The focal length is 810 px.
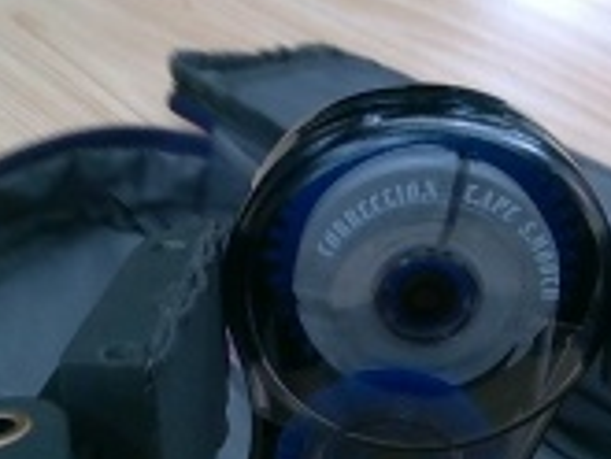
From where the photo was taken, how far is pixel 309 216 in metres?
0.092

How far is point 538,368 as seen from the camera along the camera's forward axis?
92 mm

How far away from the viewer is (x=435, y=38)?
0.350m

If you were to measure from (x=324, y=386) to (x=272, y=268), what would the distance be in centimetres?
1.5

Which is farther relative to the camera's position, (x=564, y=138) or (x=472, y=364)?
(x=564, y=138)

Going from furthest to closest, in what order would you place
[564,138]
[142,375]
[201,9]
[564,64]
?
[201,9] > [564,64] > [564,138] > [142,375]

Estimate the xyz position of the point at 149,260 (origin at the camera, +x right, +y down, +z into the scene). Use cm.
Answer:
(-1.7, 0.4, 9.0)

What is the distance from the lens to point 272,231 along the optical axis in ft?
0.305

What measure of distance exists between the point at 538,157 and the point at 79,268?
17.9 centimetres

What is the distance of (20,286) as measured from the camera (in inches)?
9.12

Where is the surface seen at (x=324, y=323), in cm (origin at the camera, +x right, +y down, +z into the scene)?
(0.2, 1.1, 9.4)

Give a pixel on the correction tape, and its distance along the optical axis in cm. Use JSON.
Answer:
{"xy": [412, 338], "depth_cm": 9.3}

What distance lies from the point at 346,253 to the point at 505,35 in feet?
0.950

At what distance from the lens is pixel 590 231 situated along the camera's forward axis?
0.090 m

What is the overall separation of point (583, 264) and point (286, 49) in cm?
24.0

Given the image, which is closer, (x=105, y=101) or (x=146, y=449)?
(x=146, y=449)

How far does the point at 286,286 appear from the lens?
0.094 meters

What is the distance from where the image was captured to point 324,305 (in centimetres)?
9.3
